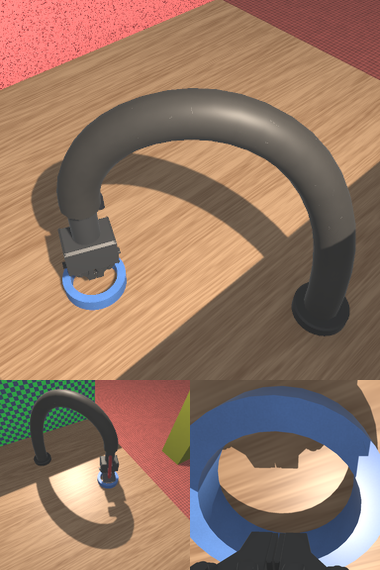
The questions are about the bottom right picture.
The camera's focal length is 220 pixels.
The distance of the surface at (364, 506) from the surface at (284, 511) is about 53 mm.
The distance of the surface at (371, 543) from the surface at (279, 497) is about 57 mm.
The distance of the surface at (192, 489) from the surface at (346, 494) is about 79 mm.
From the lens, the surface at (217, 453) is about 110 mm away.
The offset in depth of the surface at (284, 511) relative to the surface at (364, 506) is 37 mm.
